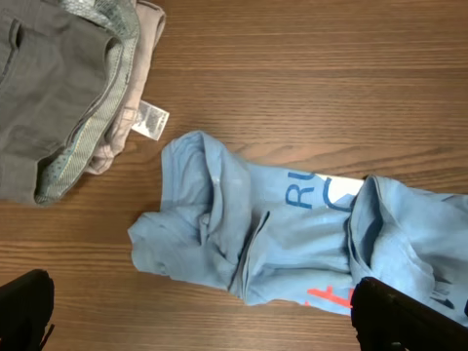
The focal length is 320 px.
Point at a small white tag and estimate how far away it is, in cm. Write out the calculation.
Pixel: (152, 117)
Edges: (143, 134), (156, 106)
Size in the image = √((156 - 143)² + (134 - 106)²) = 31 px
Physical size ≈ 3.7 cm
Depth = focal length · physical size / size in the image = 320 · 3.7 / 31 = 38.2 cm
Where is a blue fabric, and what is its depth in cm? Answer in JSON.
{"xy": [250, 234], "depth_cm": 32.5}
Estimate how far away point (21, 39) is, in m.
0.315
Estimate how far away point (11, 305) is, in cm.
7.5
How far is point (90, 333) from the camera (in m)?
0.377
